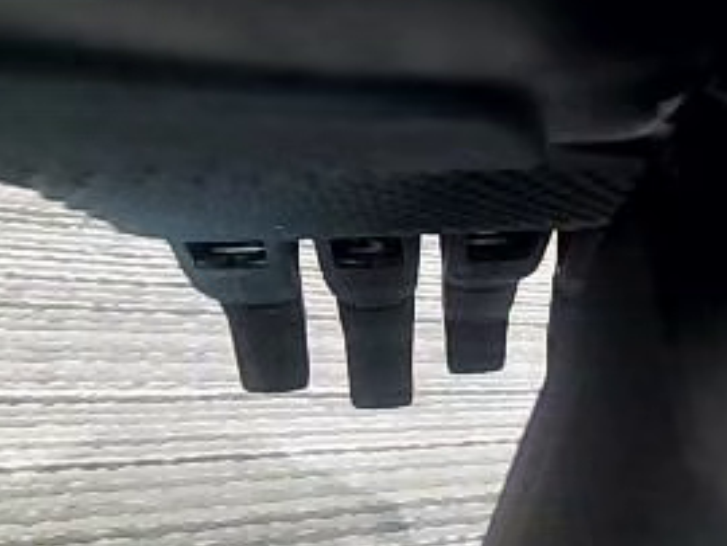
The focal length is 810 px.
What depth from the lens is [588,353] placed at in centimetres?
7.3

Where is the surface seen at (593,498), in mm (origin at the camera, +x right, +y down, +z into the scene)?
(20, 20, 69)

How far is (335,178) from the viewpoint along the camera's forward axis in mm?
79

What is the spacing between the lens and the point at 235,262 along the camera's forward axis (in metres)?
0.119

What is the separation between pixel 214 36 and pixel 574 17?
2.4 cm

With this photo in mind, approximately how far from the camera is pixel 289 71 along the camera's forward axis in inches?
2.31

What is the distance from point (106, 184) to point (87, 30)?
2.5 cm

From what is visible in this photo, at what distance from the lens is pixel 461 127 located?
0.216 ft

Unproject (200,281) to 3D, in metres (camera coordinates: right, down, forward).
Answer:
(-0.024, 0.001, 0.124)

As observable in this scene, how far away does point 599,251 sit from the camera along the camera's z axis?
7.6 cm

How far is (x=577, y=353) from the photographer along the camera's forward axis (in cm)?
7.6

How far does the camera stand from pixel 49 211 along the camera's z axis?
0.280 m

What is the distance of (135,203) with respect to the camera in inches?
3.39

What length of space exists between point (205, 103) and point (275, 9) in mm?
12

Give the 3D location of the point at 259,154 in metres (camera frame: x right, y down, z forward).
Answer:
(-0.009, -0.010, 0.072)

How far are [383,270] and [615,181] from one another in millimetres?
48
